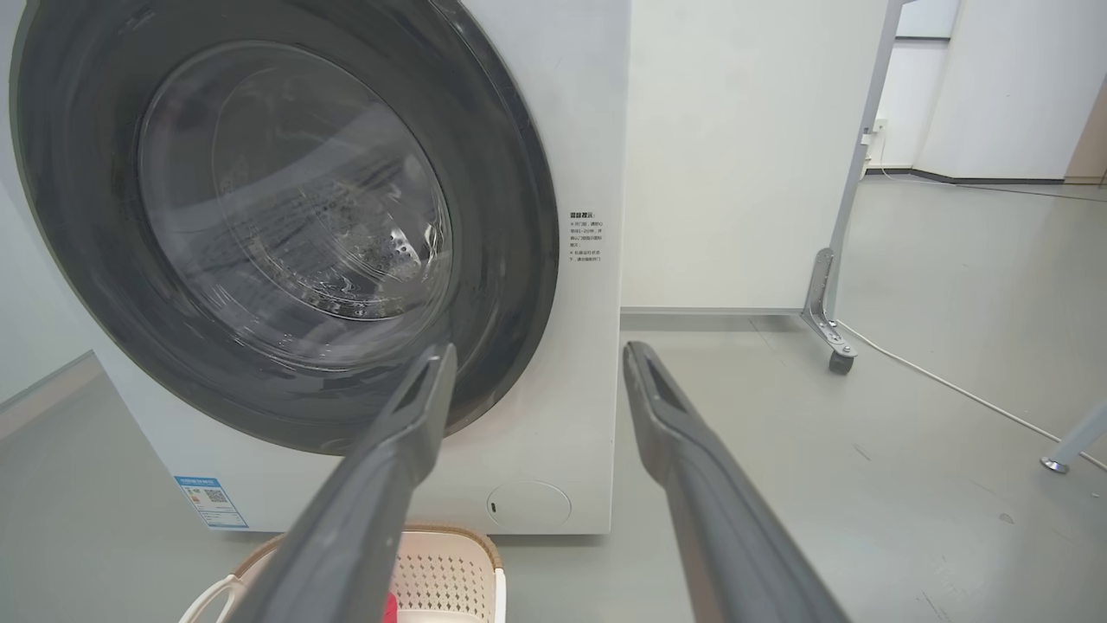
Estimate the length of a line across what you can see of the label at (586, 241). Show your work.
Actual size ≈ 4.3 cm
Endpoints: (586, 212), (586, 261)
Size in pixels = 261 - 212 = 49 px
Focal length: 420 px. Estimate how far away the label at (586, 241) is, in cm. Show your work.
Distance from the camera = focal length · actual size / size in pixels = 420 · 4.3 / 49 = 36.9 cm
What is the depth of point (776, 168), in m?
0.898
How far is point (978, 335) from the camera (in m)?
1.041
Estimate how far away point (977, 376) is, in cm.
89.0
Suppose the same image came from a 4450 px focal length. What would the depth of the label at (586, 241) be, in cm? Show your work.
Distance from the camera = focal length · actual size / size in pixels = 4450 · 4.3 / 49 = 390.5 cm
